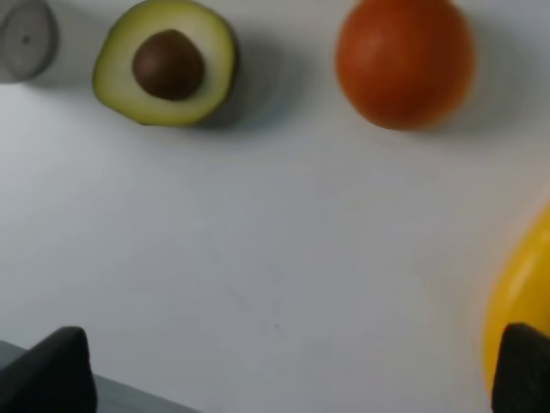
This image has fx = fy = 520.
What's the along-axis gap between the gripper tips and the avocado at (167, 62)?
18.4 cm
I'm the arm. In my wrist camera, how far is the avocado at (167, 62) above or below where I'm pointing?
3.8 cm up
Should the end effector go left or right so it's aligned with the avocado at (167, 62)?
left
